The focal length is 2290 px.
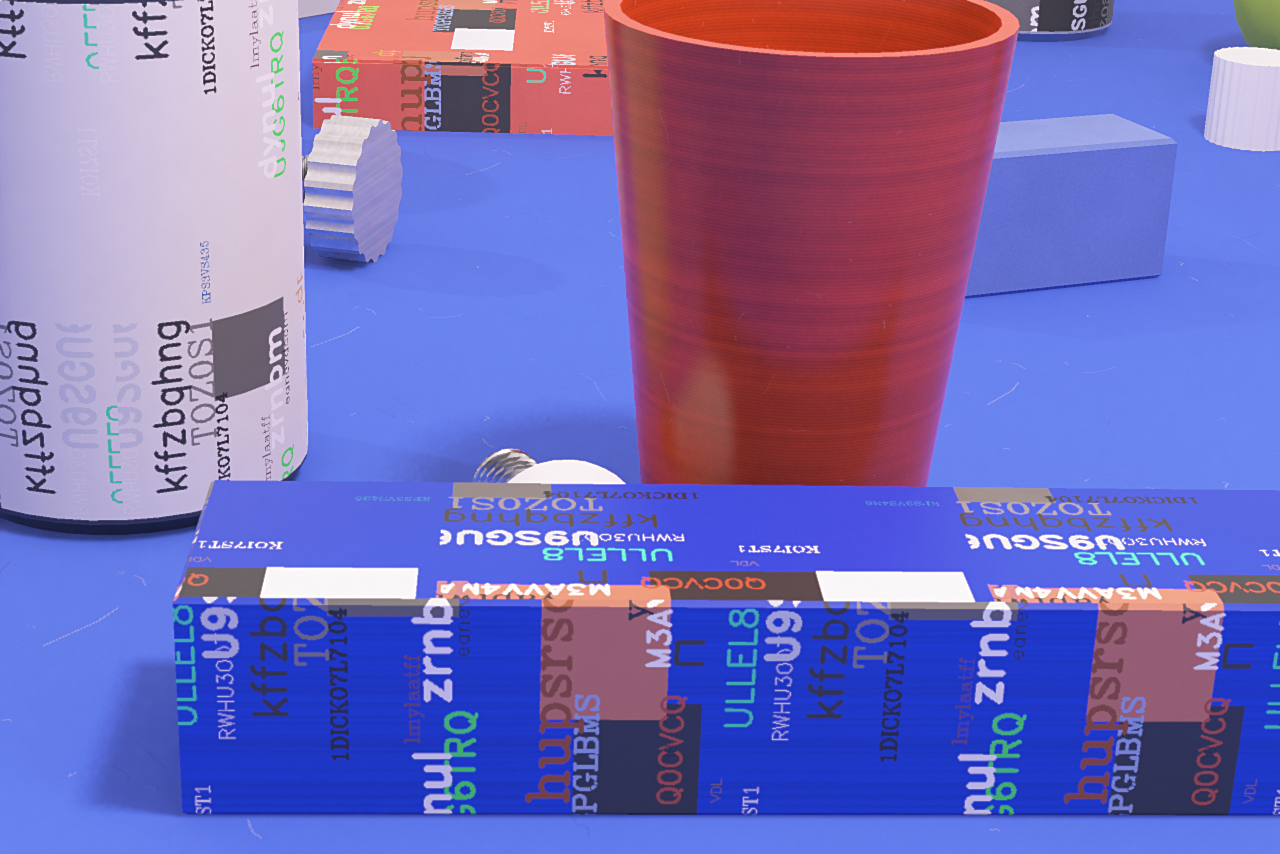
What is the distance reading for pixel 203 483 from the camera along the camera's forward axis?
0.446 meters

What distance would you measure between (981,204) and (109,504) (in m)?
0.175

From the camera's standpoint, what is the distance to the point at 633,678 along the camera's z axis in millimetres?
347

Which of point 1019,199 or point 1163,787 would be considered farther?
point 1019,199

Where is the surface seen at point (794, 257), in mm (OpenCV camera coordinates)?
(27, -29, 394)

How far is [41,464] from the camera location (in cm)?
43.8

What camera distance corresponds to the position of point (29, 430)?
43.6cm

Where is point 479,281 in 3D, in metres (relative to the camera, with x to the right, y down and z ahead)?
(-0.042, -0.038, 0.604)

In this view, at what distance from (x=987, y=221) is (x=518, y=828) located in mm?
291

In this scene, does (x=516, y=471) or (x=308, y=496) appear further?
(x=516, y=471)

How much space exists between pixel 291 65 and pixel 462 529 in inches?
4.78

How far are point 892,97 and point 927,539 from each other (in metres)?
0.075

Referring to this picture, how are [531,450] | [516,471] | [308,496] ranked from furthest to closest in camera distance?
[531,450]
[516,471]
[308,496]

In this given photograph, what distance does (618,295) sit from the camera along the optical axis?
0.597 meters

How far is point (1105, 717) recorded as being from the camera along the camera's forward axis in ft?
1.160

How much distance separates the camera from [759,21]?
1.460 ft

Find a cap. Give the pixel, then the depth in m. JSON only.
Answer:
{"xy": [1245, 99], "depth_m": 0.757}

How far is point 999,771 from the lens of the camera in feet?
1.169
